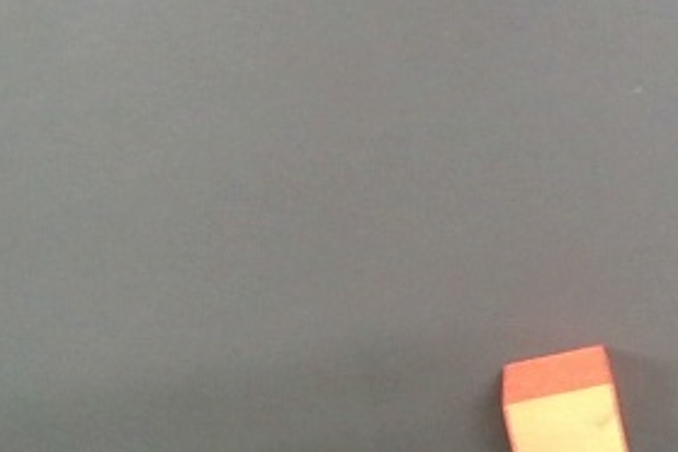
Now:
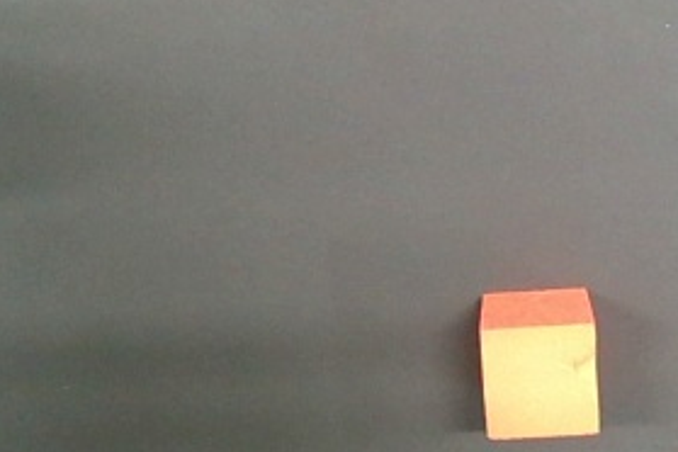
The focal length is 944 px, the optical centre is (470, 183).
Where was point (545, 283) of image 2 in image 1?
[562, 346]
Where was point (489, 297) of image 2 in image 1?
[510, 368]
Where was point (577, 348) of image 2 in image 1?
[599, 409]
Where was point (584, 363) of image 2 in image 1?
[608, 422]
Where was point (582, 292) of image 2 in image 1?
[598, 350]
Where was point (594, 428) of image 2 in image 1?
out of view
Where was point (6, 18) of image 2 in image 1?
[24, 175]
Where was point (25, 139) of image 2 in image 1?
[58, 284]
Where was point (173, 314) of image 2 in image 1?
[218, 426]
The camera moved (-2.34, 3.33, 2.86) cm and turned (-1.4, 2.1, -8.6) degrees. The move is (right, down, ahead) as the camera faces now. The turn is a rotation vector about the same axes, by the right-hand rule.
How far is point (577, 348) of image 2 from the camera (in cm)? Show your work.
Same point in image 1: (599, 409)
Lens distortion: small
Without the rotation = (599, 409) rotated by (1.4, -2.1, 8.6) degrees = (530, 398)
Shift in y = 398 − 348 = 50 px
Pixels from centre = 398 − 183 = 215 px
Depth = (focal length × move down − pixels from centre × move ahead) / shift = (944 × 3.33 − 215 × 2.86) / 50 = (3143.52 − 614.9) / 50 = 2528.62 / 50 = 50.6 cm
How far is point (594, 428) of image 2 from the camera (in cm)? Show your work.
Same point in image 1: out of view, so can't triangulate
Depth ≈ 50.1 cm
